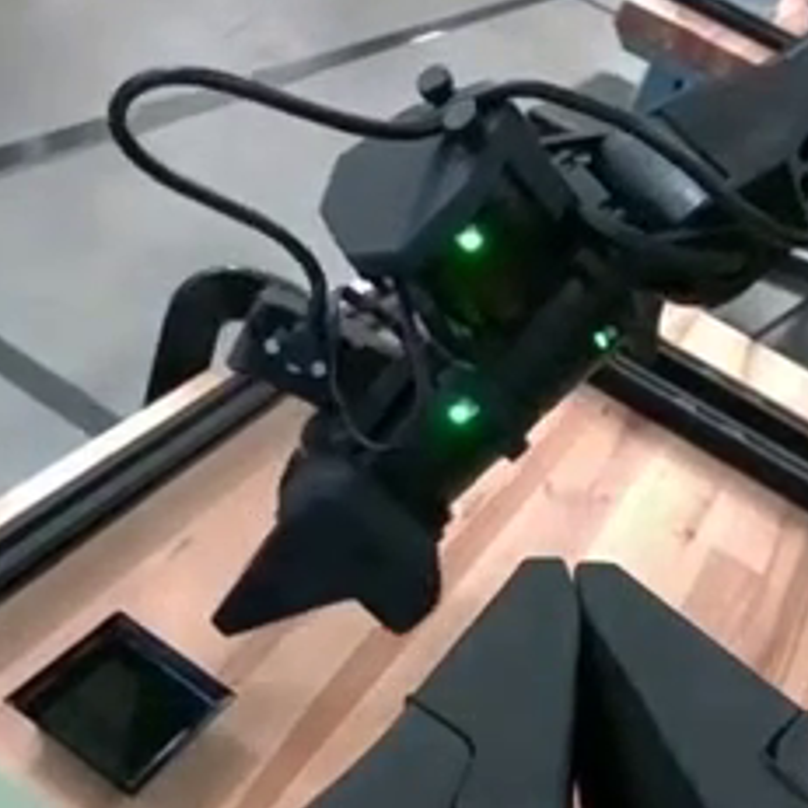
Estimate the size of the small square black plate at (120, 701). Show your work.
Physical size ≈ 5.7 cm
Edge pixels: (74, 650), (176, 751)
Size in pixels = √((176 − 74)² + (751 − 650)²) = 144 px
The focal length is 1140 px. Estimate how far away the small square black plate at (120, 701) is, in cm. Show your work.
Distance from the camera = focal length × physical size ÷ size in pixels = 1140 × 5.7 ÷ 144 = 45.1 cm
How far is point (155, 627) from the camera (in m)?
0.480
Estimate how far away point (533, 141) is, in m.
0.381
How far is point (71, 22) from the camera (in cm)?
299.5
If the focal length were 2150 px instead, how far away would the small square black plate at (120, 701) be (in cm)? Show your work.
Distance from the camera = focal length × physical size ÷ size in pixels = 2150 × 5.7 ÷ 144 = 85.1 cm
